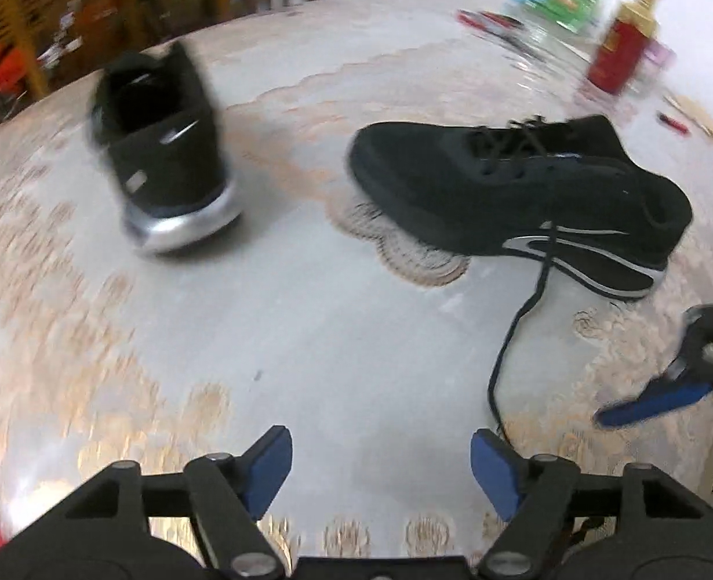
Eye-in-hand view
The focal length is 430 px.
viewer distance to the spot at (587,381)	27.9 cm
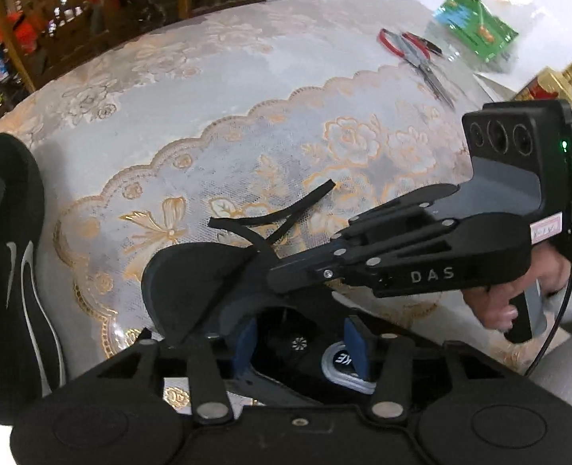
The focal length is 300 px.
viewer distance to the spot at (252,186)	28.1 cm
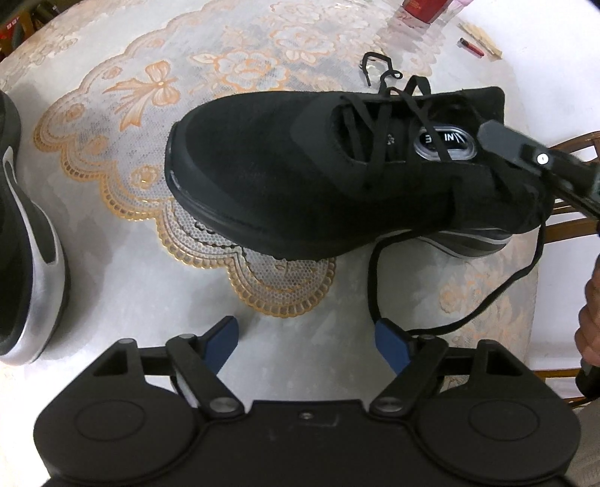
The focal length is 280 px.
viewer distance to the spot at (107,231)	14.4 cm
